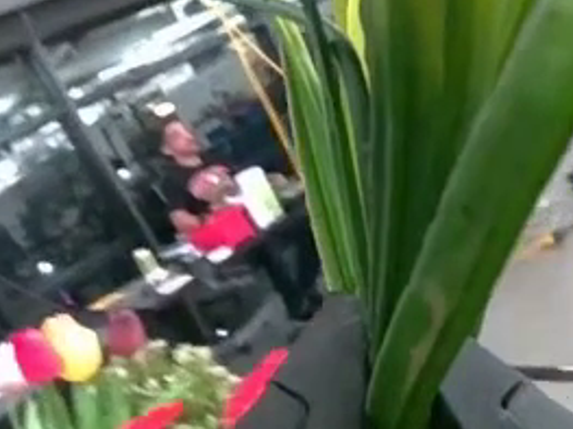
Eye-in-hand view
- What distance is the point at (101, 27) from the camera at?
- 164.3 inches.
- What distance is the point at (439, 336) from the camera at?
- 2.7 inches.
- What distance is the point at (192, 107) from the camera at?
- 173.7 inches.
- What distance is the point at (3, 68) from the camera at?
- 150.8 inches.
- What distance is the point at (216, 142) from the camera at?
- 175.3 inches.
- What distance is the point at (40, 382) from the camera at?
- 22.4 inches.
